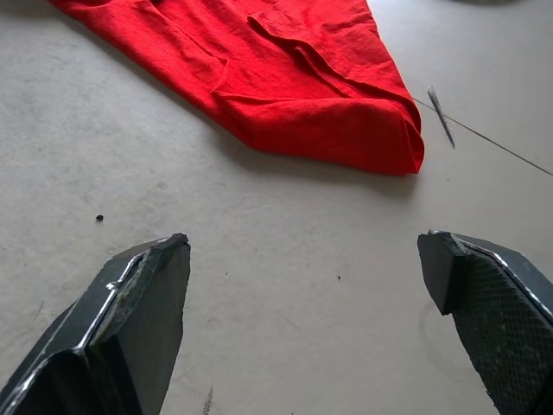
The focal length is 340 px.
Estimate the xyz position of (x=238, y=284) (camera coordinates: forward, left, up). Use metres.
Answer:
(0.189, 0.021, -0.044)

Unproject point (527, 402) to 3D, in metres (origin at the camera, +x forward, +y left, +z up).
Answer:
(0.062, -0.047, -0.037)

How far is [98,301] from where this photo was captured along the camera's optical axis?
0.064 m

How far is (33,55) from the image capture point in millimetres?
259

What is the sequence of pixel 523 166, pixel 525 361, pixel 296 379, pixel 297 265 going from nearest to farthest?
pixel 525 361 → pixel 296 379 → pixel 297 265 → pixel 523 166

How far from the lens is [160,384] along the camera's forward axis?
0.240ft

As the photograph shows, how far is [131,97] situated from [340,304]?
8.08 inches

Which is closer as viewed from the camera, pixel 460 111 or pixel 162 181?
pixel 162 181

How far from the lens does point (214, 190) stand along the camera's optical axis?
21.8 cm

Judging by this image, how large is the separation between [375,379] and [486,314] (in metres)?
0.119

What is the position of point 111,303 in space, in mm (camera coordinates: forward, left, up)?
(63, 31, -19)

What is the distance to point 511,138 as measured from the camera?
27.5 cm

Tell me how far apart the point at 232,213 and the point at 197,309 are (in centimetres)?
6.1

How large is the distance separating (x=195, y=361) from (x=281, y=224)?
3.55 inches

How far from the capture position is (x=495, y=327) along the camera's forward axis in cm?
7.0

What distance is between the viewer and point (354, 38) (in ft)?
0.987

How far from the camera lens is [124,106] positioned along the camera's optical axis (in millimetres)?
243

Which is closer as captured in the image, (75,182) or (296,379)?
(296,379)

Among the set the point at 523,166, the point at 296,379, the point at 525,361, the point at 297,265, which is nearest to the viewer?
the point at 525,361

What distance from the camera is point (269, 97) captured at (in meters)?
0.259

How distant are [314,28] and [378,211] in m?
0.188

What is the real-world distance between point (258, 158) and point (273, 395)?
0.144 meters

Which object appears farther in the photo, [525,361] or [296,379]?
[296,379]
